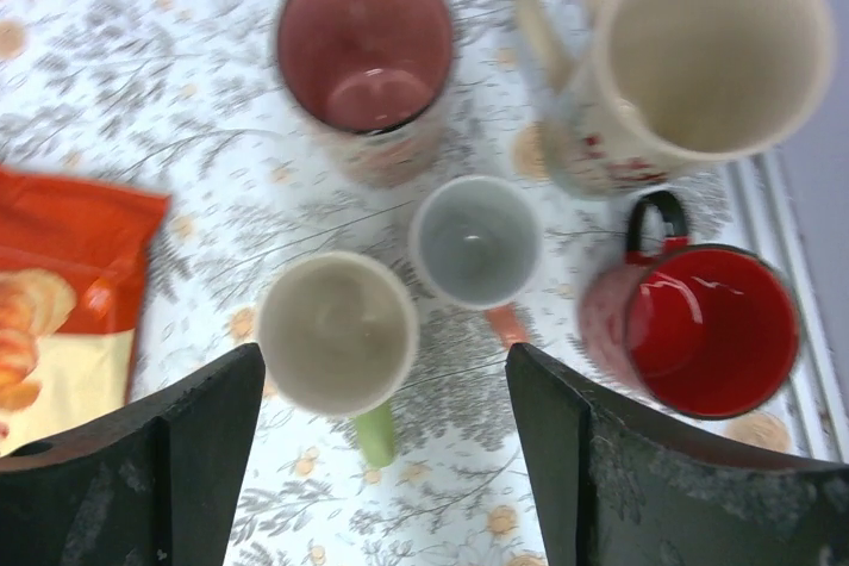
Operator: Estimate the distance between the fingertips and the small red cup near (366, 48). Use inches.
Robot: My estimate: 9.2 inches.
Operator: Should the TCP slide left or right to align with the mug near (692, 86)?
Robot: It's right for the mug near (692, 86).
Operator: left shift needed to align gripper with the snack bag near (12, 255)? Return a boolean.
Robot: true
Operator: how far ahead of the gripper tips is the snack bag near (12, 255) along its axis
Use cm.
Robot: 15.6 centimetres ahead.
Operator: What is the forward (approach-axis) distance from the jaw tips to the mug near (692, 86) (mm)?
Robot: 176 millimetres or so.
